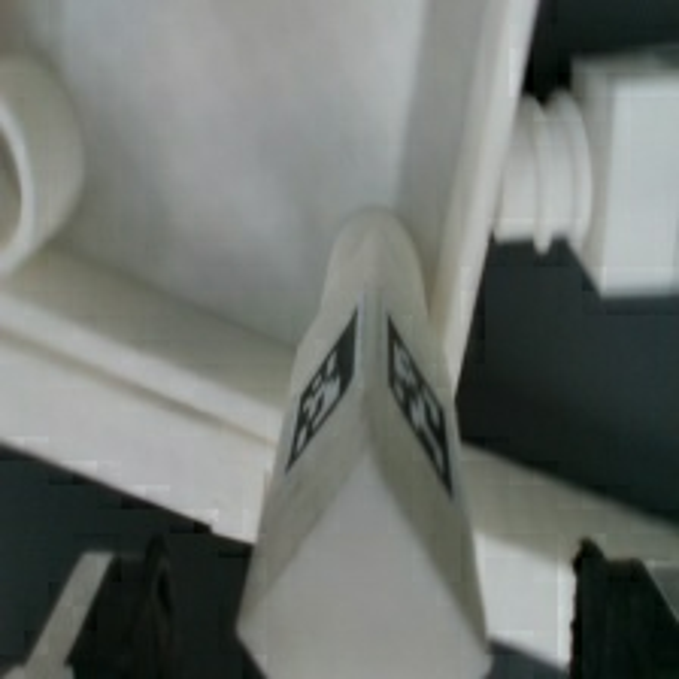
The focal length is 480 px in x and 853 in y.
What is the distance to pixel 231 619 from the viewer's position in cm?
20.4

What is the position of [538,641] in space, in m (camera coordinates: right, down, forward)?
(0.064, 0.057, 0.158)

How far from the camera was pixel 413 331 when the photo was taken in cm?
12.1

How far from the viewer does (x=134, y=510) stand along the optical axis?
0.194 m

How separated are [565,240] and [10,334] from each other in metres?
0.178

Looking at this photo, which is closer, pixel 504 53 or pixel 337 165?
pixel 504 53

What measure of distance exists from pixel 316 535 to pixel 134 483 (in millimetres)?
101

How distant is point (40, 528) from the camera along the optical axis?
200 mm

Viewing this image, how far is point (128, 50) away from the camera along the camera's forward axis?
0.494 feet

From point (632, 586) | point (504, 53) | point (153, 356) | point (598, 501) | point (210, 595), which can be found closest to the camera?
point (632, 586)

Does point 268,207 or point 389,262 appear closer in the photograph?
point 389,262

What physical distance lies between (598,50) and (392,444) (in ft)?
0.370

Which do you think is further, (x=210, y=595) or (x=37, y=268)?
(x=210, y=595)

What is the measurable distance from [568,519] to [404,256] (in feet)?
0.267

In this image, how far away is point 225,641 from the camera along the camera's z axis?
0.678 ft

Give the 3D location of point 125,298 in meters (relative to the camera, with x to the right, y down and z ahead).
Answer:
(-0.073, -0.007, 0.161)

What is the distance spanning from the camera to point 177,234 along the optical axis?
163 millimetres

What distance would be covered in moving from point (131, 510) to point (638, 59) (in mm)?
200

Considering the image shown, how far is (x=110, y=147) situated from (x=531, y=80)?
136mm

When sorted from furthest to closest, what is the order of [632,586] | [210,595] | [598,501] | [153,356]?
[210,595]
[598,501]
[153,356]
[632,586]

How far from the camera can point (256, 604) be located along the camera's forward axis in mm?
79

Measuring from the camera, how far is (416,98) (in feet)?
0.487

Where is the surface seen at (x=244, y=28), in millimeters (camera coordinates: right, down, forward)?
(-31, -53, 147)
